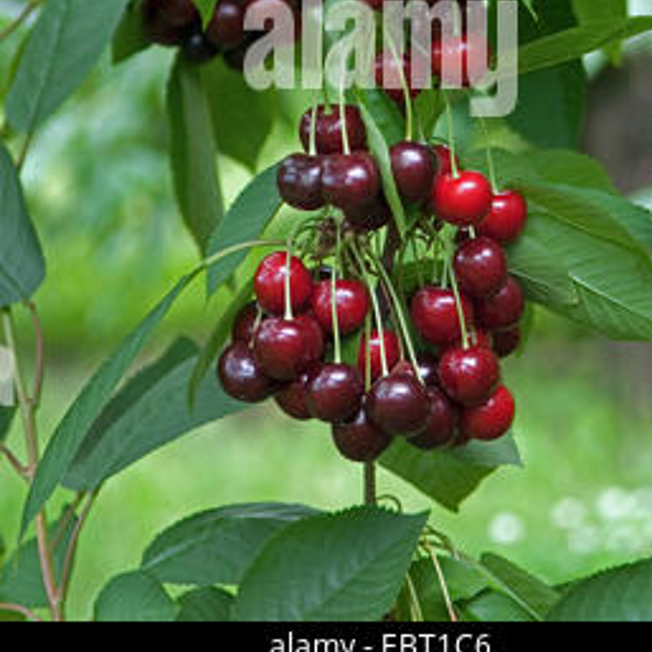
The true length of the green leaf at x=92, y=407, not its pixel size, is 11.5 centimeters.
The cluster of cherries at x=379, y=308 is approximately 10.2 centimeters in width.
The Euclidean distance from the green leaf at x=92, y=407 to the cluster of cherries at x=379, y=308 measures 11.3 centimeters.
